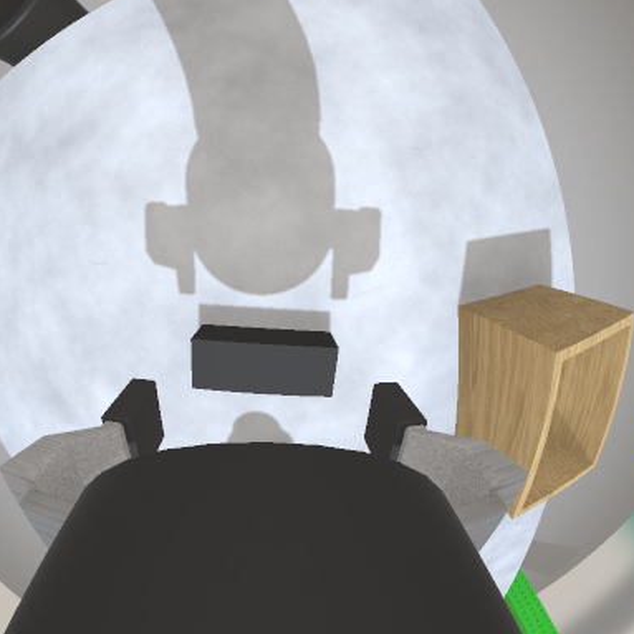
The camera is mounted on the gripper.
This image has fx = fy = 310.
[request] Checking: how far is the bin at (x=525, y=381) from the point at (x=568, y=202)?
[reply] 127.3 centimetres.
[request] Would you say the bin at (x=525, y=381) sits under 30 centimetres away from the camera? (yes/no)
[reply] Yes.
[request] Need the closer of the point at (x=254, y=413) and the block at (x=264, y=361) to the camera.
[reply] The block at (x=264, y=361).
